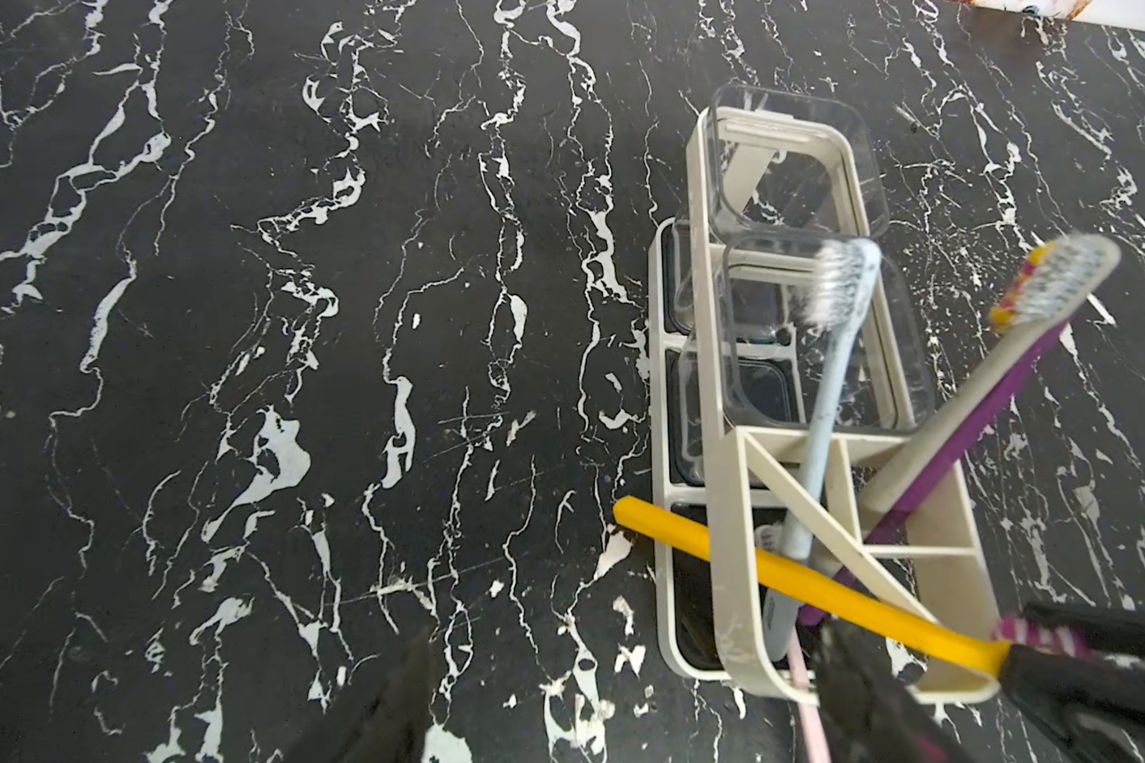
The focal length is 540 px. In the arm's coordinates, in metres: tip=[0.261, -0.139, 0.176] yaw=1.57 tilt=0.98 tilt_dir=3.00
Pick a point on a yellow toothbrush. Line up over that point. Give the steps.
Yellow toothbrush: at (794, 576)
Where the gripper would land: (549, 655)
Error right in the picture ≈ 0.062 m
Error up in the picture ≈ 0.019 m
Picture right, in the arm's axes = (cos(yaw), sin(yaw)) = (cos(1.57), sin(1.57)) = (0.001, 1.000)
Picture up, in the arm's axes = (-sin(yaw), cos(yaw)) = (-1.000, 0.001)
Move = error right · picture right + error up · picture up = 0.062 · (0.001, 1.000) + 0.019 · (-1.000, 0.001) = (-0.019, 0.062) m
Goal = tip + move = (0.261, -0.139) + (-0.019, 0.062) = (0.242, -0.077) m
Length of the move = √((-0.019)² + 0.062²) = 0.065 m
Already lined up (within 0.02 m)? 0.065 ≥ 0.02, so no
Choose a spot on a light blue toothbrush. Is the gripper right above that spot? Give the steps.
Light blue toothbrush: at (828, 390)
Where the gripper would land: (549, 655)
Error right in the picture ≈ 0.069 m
Error up in the picture ≈ 0.067 m
Picture right, in the arm's axes = (cos(yaw), sin(yaw)) = (cos(1.57), sin(1.57)) = (0.001, 1.000)
Picture up, in the arm's axes = (-sin(yaw), cos(yaw)) = (-1.000, 0.001)
Move = error right · picture right + error up · picture up = 0.069 · (0.001, 1.000) + 0.067 · (-1.000, 0.001) = (-0.067, 0.069) m
Goal = tip + move = (0.261, -0.139) + (-0.067, 0.069) = (0.194, -0.070) m
Length of the move = √((-0.067)² + 0.069²) = 0.096 m
Lined up (within 0.02 m)? 0.096 ≥ 0.02, so no
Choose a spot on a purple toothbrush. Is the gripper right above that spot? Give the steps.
Purple toothbrush: at (977, 390)
Where the gripper would land: (549, 655)
Error right in the picture ≈ 0.115 m
Error up in the picture ≈ 0.067 m
Picture right, in the arm's axes = (cos(yaw), sin(yaw)) = (cos(1.57), sin(1.57)) = (0.001, 1.000)
Picture up, in the arm's axes = (-sin(yaw), cos(yaw)) = (-1.000, 0.001)
Move = error right · picture right + error up · picture up = 0.115 · (0.001, 1.000) + 0.067 · (-1.000, 0.001) = (-0.067, 0.115) m
Goal = tip + move = (0.261, -0.139) + (-0.067, 0.115) = (0.194, -0.024) m
Length of the move = √((-0.067)² + 0.115²) = 0.133 m
Lined up (within 0.02 m)? 0.133 ≥ 0.02, so no
